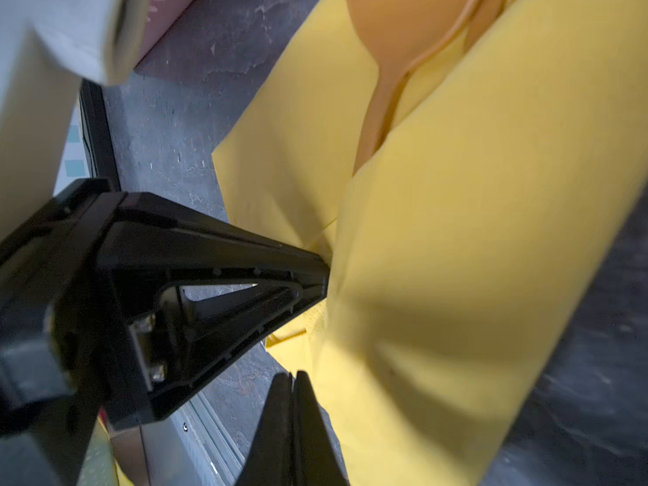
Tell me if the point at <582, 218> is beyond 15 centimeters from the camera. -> no
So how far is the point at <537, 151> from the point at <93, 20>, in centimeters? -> 10.0
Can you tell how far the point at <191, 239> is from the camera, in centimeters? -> 9.5
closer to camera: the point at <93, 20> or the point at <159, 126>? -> point at <93, 20>
